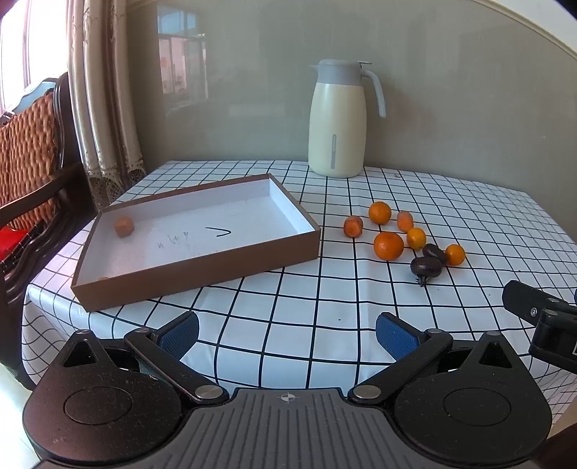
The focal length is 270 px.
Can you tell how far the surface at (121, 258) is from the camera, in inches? It's roughly 14.0 inches from the lens.
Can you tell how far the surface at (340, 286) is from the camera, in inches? It's roughly 12.6 inches from the lens.
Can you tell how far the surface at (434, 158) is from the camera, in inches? It's roughly 24.4 inches from the lens.
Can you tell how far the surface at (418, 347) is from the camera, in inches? It's roughly 3.2 inches from the lens.
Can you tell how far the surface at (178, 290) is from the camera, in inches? It's roughly 12.0 inches from the lens.
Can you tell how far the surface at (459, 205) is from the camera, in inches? It's roughly 19.5 inches from the lens.
